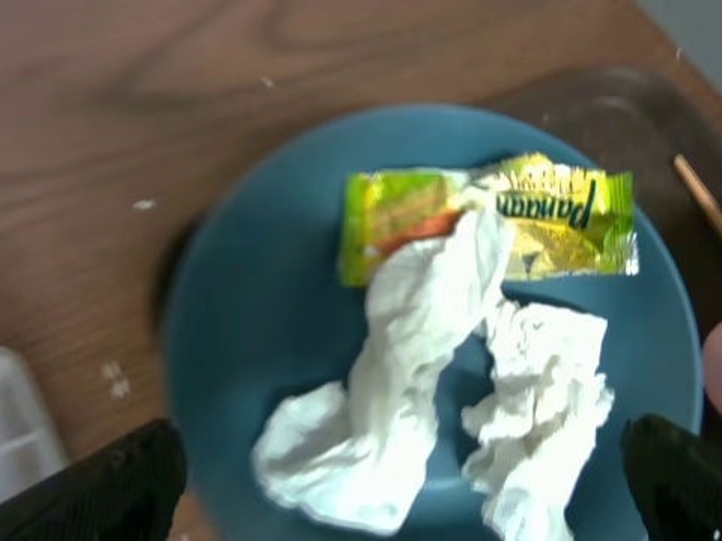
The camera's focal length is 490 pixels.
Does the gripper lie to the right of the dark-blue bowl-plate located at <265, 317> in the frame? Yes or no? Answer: Yes
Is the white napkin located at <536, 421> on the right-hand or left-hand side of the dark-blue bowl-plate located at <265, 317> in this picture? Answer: Right
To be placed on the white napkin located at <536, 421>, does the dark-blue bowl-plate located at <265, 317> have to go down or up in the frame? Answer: Down
